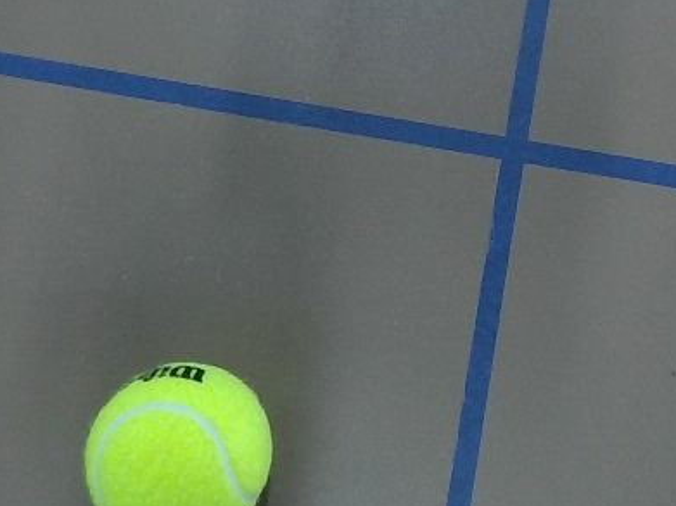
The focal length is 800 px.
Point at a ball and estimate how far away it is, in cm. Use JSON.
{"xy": [177, 453], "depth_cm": 28.0}
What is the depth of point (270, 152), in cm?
35.2
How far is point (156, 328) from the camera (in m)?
0.345
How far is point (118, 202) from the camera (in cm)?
35.0
